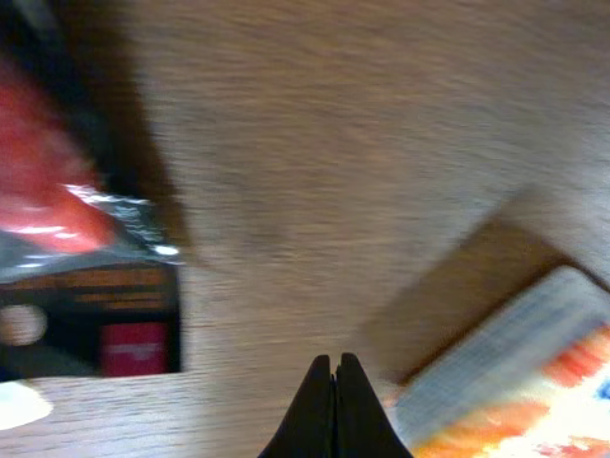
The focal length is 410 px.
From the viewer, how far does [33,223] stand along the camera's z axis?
80 mm

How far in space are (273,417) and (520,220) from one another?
0.111m

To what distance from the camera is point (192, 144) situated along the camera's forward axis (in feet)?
0.301

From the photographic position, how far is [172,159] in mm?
94

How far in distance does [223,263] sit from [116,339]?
0.032m

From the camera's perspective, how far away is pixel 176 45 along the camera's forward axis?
0.262ft

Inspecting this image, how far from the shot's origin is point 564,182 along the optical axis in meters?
0.093

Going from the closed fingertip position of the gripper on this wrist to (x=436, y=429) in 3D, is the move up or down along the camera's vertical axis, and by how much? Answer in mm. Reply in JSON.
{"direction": "down", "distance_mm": 22}

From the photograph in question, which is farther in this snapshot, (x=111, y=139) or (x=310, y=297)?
(x=310, y=297)

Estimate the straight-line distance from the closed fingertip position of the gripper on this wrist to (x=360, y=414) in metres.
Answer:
0.030

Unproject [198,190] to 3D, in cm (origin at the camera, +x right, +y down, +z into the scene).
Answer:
(-2.4, -0.9, 9.8)

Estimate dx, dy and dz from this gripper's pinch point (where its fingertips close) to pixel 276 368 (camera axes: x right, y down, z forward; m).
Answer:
(-0.016, 0.012, 0.041)

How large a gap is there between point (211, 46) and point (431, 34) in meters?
0.042

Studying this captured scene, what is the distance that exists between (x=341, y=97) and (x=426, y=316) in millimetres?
70

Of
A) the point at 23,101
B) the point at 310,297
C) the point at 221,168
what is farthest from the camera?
the point at 310,297

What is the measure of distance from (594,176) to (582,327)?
36 millimetres

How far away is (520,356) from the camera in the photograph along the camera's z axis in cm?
9.8

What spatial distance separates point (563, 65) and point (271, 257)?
79mm

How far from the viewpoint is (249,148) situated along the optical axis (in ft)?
0.300

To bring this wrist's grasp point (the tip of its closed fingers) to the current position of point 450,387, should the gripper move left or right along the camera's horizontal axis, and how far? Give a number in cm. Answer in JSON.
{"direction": "right", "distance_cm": 3.4}

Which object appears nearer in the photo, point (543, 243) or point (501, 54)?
point (501, 54)

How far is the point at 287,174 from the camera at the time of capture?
9.5 centimetres

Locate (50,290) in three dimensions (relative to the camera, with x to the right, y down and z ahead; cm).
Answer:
(-6.1, 1.5, 10.4)

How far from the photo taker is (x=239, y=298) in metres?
0.118

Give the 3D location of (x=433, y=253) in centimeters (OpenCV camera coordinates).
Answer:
(3.4, 0.7, 10.7)

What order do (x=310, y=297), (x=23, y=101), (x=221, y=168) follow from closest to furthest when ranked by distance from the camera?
(x=23, y=101)
(x=221, y=168)
(x=310, y=297)
